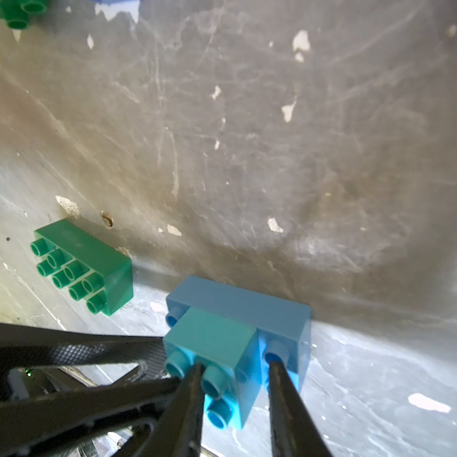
Input: Slicing the image top to bottom at a point between the teal square brick at (206, 338) and the long green brick at (82, 264), would the teal square brick at (206, 338) be in the right or left half?
Output: right
Input: If you stuck a marker halfway between the teal square brick at (206, 338) and the long green brick at (82, 264), which side of the marker would the long green brick at (82, 264) be on, left or right?
Output: left
Input: If rows were numbered upward starting from the bottom edge, which of the teal square brick at (206, 338) or the long green brick at (82, 264) would be in a lower-numbered row?
Output: the teal square brick
Input: Were the photo printed and hung upside down on a wall, which of the teal square brick at (206, 338) or the long green brick at (82, 264) would be seen nearer the ceiling?
Output: the teal square brick
